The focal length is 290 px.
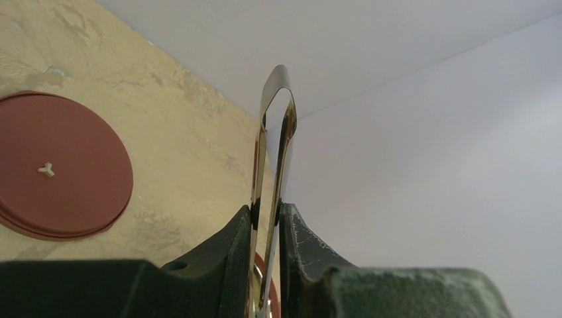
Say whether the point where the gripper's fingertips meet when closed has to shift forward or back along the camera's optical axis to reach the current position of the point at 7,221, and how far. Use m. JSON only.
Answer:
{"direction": "forward", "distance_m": 0.068}

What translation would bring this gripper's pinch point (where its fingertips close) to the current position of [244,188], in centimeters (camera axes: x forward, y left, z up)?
(45.8, 7.9, -3.5)

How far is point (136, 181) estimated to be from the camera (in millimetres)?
348

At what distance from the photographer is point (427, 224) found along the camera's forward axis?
68.1 centimetres

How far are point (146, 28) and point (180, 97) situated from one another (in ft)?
0.38

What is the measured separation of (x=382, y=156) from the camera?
756mm

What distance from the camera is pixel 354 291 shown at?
0.110 feet

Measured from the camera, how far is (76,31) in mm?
338

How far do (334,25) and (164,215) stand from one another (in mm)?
446

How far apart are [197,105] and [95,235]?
0.32 m

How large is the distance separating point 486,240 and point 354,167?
34.0 centimetres

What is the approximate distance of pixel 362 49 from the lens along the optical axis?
629mm

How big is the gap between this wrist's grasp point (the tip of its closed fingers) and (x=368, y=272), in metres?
0.12

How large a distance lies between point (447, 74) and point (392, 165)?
277 mm

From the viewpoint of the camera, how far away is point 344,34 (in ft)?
1.87

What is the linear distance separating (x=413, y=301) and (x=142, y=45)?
0.51 meters

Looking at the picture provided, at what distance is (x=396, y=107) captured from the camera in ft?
2.52

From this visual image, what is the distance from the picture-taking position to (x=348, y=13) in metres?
0.52

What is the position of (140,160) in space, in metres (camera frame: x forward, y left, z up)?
(0.365, 0.185, -0.001)

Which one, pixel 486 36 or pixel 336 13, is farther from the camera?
pixel 486 36

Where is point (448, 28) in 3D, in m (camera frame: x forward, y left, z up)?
(0.626, -0.362, 0.292)

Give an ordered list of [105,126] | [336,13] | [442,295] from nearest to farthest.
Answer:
[442,295]
[105,126]
[336,13]

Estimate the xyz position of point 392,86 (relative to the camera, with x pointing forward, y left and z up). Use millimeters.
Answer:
(785, -296, 203)

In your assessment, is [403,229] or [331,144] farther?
[331,144]

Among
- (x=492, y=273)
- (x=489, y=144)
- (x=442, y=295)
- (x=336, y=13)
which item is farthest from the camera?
(x=489, y=144)

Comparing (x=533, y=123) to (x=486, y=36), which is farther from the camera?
(x=486, y=36)

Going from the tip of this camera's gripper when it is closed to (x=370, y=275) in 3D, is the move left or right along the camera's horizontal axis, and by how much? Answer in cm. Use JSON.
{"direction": "right", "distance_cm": 1.8}
